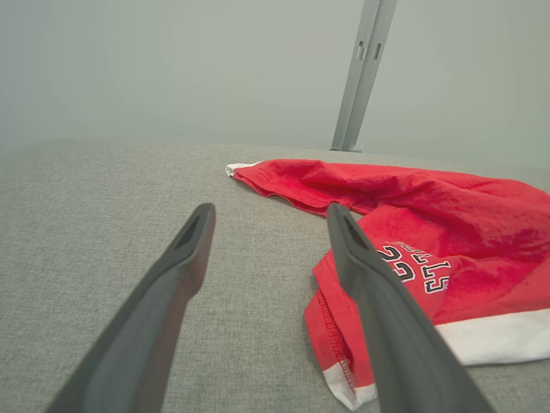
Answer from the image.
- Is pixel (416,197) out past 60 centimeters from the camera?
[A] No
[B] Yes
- [A] No
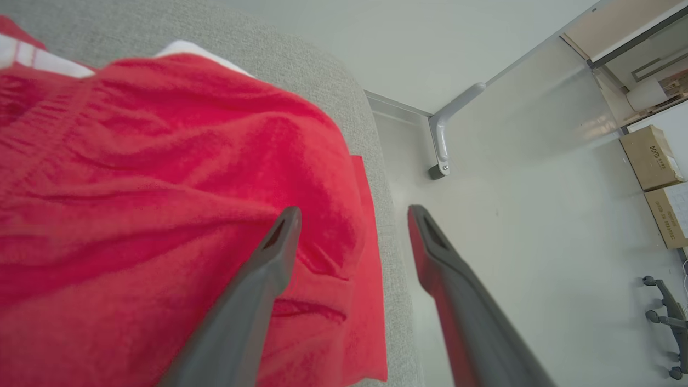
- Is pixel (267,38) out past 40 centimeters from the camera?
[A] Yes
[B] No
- [B] No
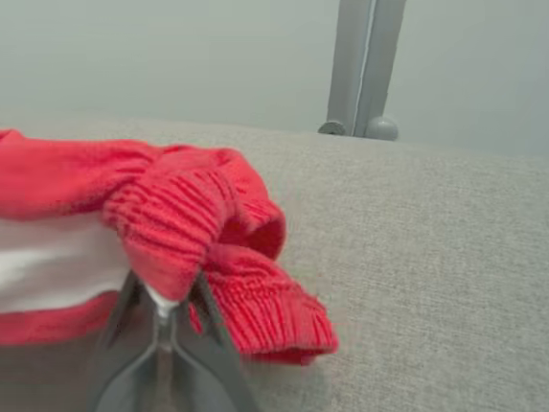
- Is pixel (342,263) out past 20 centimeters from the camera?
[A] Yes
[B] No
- [A] Yes
